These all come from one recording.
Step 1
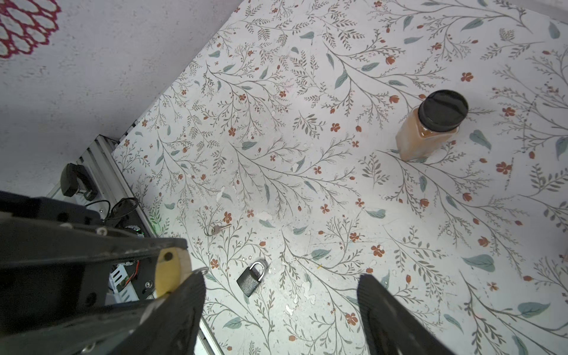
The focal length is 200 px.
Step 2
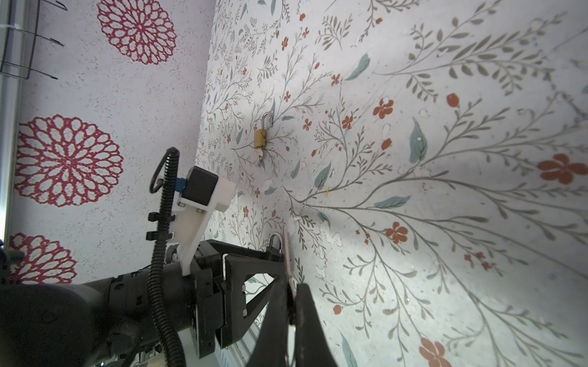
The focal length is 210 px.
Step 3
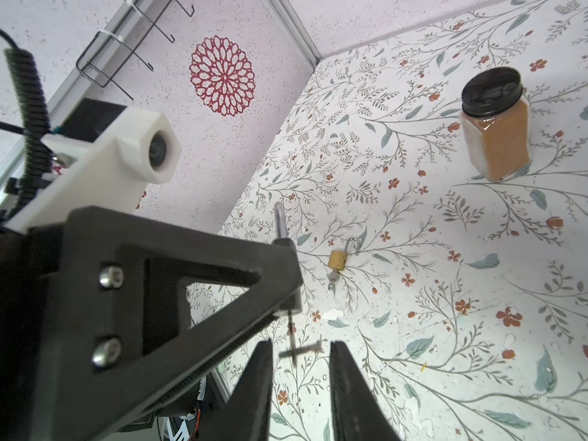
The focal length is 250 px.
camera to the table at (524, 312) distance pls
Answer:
21 centimetres.
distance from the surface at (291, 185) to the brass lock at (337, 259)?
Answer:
22 centimetres.
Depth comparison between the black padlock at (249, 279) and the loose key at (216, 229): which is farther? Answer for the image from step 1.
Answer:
The loose key.
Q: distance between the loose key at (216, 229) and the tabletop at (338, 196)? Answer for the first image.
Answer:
23 centimetres.
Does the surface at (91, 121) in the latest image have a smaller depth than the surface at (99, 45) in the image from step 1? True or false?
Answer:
True.
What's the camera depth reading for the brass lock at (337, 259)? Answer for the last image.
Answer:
35 centimetres.
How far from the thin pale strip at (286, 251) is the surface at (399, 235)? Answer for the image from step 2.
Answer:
13 centimetres.
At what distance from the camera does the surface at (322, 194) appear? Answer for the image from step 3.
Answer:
45 centimetres.
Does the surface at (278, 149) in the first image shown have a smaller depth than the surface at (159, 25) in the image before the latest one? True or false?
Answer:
True.
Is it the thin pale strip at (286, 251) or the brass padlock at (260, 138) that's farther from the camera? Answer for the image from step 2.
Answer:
The brass padlock.
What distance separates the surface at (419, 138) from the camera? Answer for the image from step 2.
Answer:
15 centimetres.
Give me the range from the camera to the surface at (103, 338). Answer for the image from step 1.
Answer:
9 centimetres.
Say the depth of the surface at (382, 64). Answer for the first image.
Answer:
36 centimetres.
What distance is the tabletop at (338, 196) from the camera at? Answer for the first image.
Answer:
32 centimetres.
